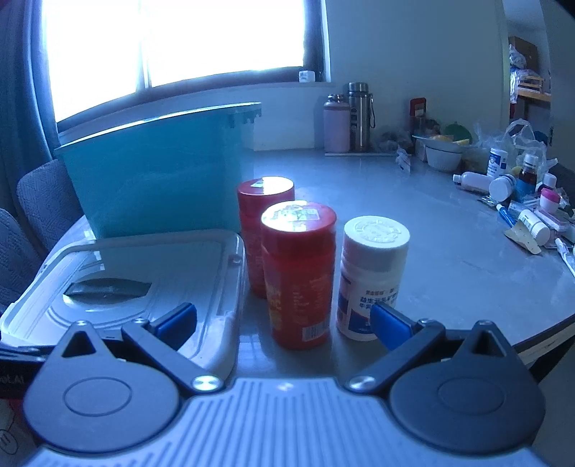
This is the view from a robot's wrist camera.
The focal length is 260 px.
Q: Could you figure out which of pixel <280, 42> and the lid at <136, 283> is farther away?
A: Pixel <280, 42> is further away.
Q: Could you figure out which of the bowl at <442, 154> and pixel <369, 279> is farther away?
A: The bowl at <442, 154> is further away.
Q: Could you figure out which of the white bottle at <372, 273> and pixel <168, 123> is farther away?
A: Pixel <168, 123> is further away.
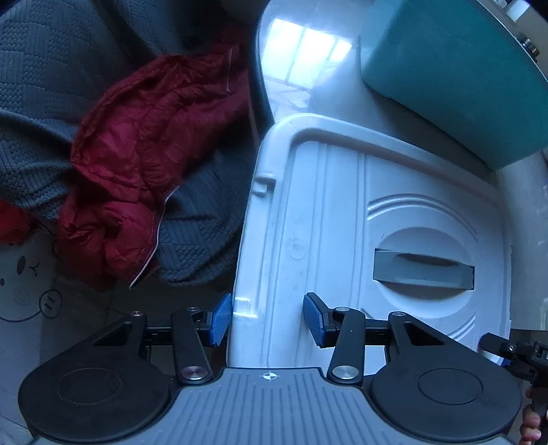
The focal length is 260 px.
Q: Could you figure out which of the crumpled red garment at <154, 154> and pixel <331, 229> is farther away?
A: The crumpled red garment at <154, 154> is further away.
Q: Could you figure out which of the white storage box at <343, 205> and pixel <193, 350> is farther away?
A: The white storage box at <343, 205> is further away.
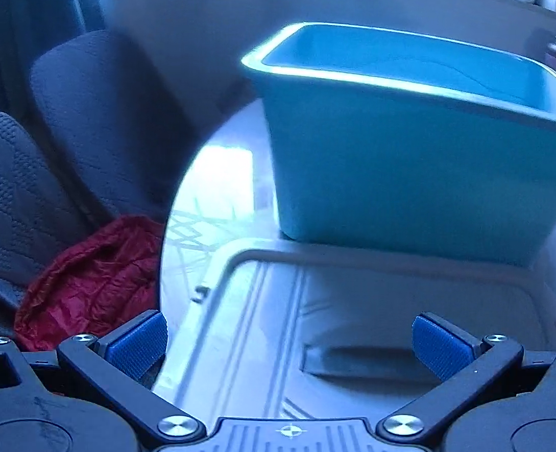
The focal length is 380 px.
Q: Could you figure out which of the flat lid at <297, 304> and pixel <20, 207> is farther away?
A: Pixel <20, 207> is further away.
Q: Could you figure out which of the blue bin at <425, 175> and pixel <491, 397> is farther away?
A: The blue bin at <425, 175> is further away.
